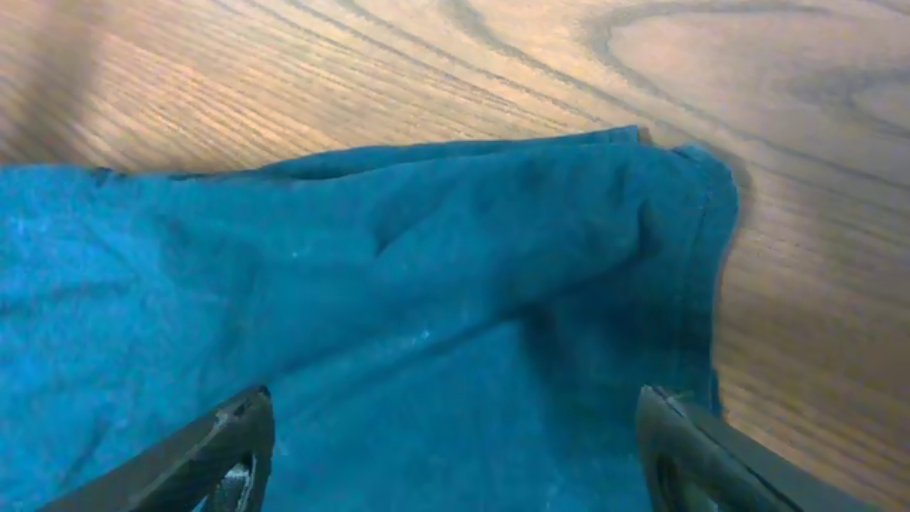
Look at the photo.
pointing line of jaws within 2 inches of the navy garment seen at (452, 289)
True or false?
True
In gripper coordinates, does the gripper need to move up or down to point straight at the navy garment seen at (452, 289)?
Down
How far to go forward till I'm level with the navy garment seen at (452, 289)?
4.2 inches
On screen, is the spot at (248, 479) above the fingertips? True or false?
False
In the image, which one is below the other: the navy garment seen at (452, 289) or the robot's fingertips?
The robot's fingertips
